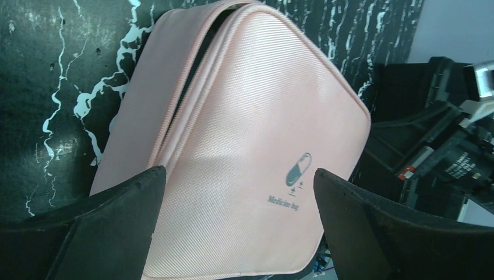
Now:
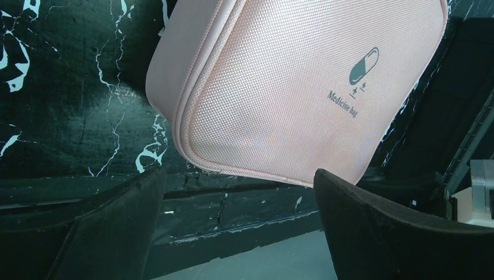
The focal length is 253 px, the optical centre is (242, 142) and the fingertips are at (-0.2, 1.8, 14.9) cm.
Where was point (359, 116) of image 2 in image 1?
[301, 208]
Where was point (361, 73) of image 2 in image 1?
[296, 175]
